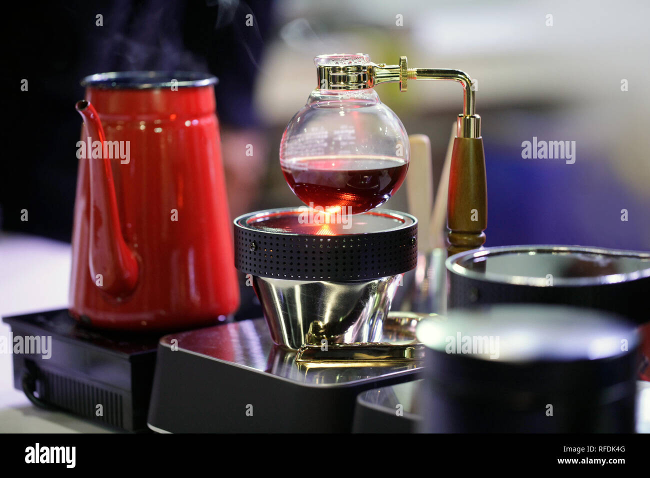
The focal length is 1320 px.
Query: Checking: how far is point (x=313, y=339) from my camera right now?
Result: 980 mm.
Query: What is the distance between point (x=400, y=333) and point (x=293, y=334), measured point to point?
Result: 101 mm.
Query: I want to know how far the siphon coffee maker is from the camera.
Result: 953 mm.
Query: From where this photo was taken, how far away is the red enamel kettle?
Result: 1101 mm.
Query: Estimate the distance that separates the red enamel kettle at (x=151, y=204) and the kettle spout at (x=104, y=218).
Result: 48 mm.
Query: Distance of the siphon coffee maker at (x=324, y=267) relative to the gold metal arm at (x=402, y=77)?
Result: 156 mm.
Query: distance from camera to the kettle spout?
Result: 1069 mm.
